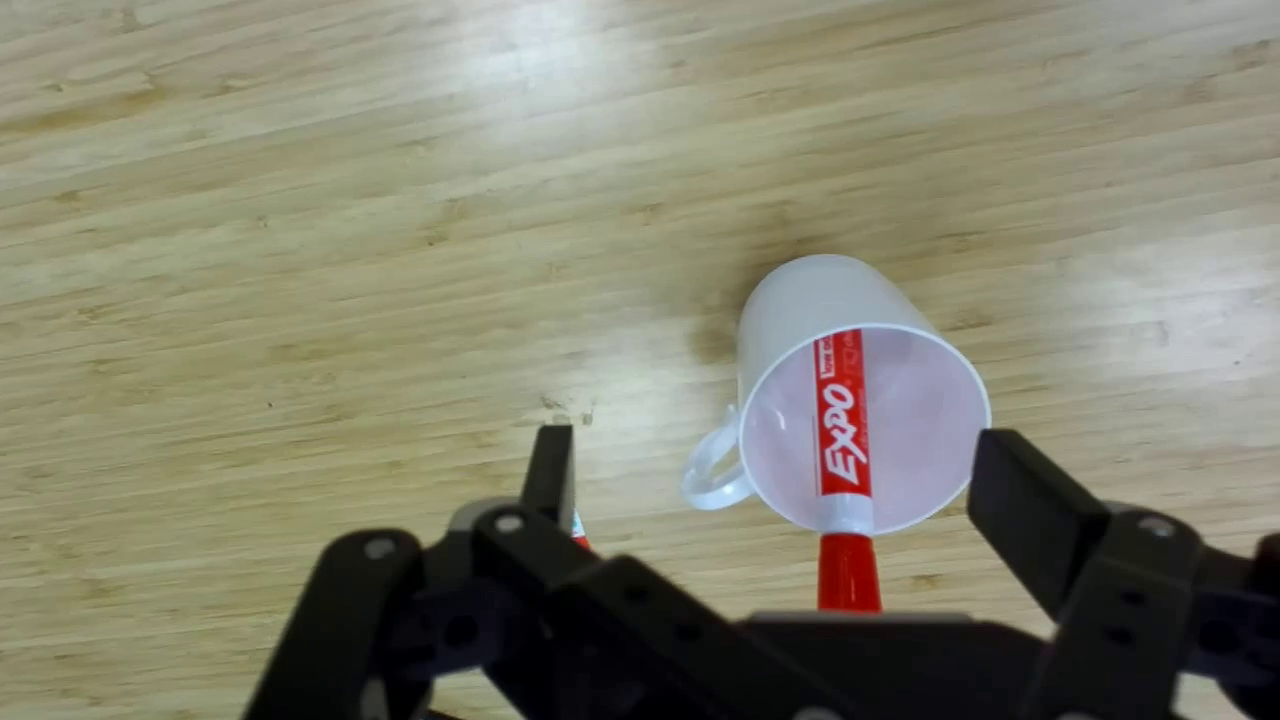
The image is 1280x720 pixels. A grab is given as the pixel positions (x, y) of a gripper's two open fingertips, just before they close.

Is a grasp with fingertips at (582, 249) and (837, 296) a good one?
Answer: No

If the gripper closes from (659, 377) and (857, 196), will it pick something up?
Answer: No

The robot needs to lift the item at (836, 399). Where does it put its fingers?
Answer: [[717, 447], [994, 360]]

